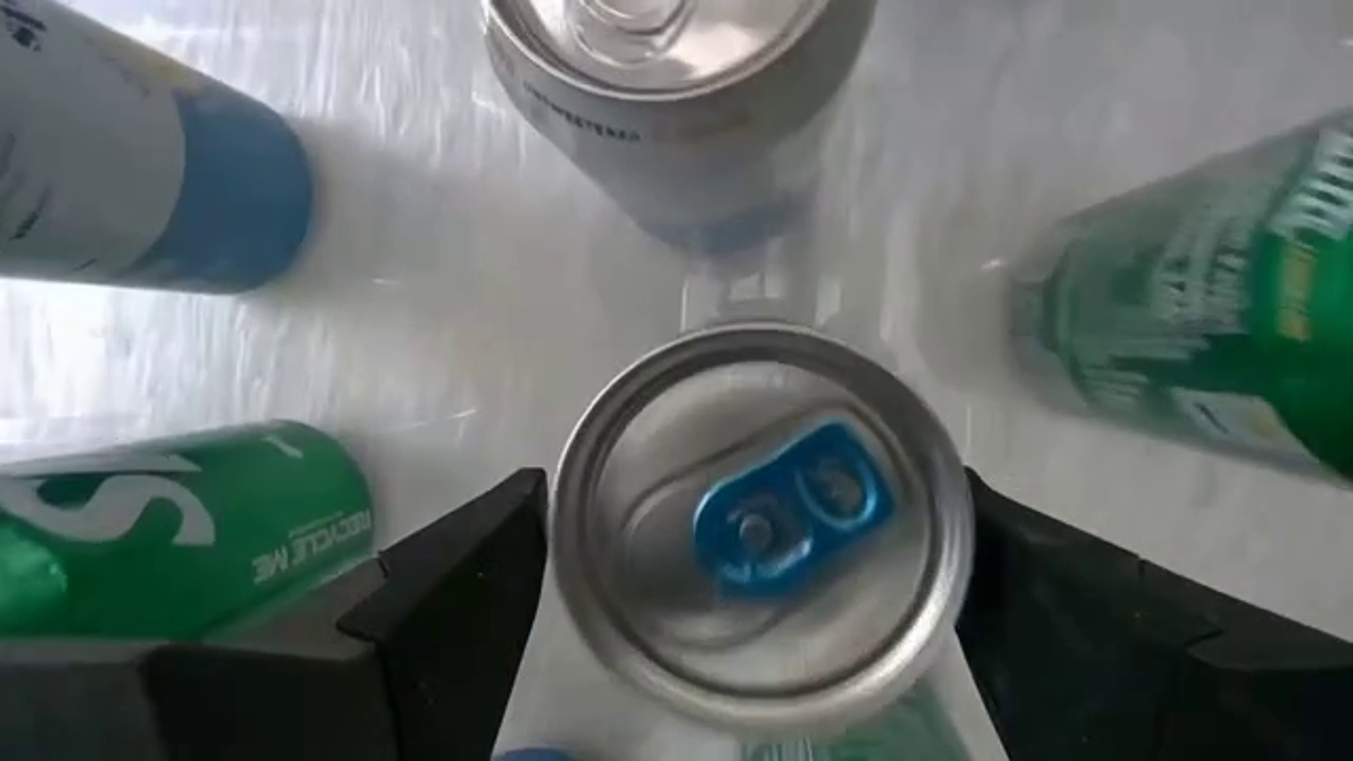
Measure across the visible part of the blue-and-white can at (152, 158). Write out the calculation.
Physical span ≈ 5.9 cm
Edges: (143, 286), (160, 54)
Span in the image = √((160 - 143)² + (286 - 54)²) = 233 px
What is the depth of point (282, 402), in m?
0.239
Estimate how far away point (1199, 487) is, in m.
0.213
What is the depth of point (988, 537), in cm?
8.8
